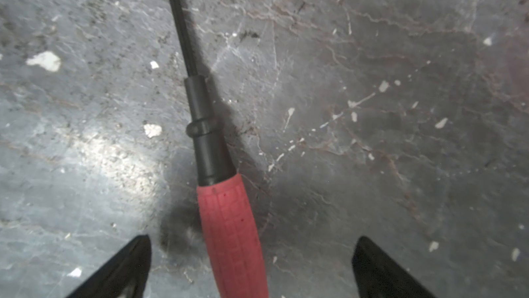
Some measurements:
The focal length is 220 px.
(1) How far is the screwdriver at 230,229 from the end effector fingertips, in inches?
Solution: Approx. 0.5 in
